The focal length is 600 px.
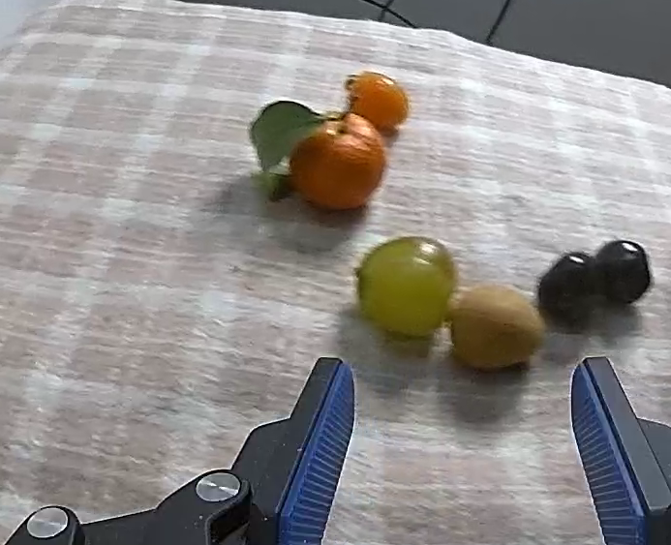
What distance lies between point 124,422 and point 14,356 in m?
0.045

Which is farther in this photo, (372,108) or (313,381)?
(372,108)

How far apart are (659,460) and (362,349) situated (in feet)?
0.385

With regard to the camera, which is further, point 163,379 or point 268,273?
point 268,273

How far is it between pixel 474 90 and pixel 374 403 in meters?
0.188

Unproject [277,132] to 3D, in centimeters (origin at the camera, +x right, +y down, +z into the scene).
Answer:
(-2.2, -5.0, 21.2)

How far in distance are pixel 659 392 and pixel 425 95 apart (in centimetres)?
18.2

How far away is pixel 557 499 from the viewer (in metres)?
0.159

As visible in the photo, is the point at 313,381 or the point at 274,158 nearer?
the point at 313,381

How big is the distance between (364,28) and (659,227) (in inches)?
7.76

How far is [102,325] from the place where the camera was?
184 mm

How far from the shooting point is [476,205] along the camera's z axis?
240 millimetres

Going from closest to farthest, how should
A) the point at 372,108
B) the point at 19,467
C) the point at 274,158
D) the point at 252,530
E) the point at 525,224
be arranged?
the point at 252,530, the point at 19,467, the point at 274,158, the point at 525,224, the point at 372,108

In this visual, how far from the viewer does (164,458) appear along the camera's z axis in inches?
6.25

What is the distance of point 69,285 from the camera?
192 millimetres

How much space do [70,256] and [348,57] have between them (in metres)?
0.179

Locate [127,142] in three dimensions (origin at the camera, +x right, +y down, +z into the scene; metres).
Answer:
(-0.091, -0.052, 0.240)

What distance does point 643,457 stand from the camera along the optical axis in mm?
81

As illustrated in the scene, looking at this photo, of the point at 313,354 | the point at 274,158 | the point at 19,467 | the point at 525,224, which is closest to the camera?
the point at 19,467

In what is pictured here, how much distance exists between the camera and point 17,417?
0.159 metres

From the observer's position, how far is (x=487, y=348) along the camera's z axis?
181 millimetres

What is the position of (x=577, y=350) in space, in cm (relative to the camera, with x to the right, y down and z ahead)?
(8.4, 2.9, 19.7)

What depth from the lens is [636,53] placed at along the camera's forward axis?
1.957 feet
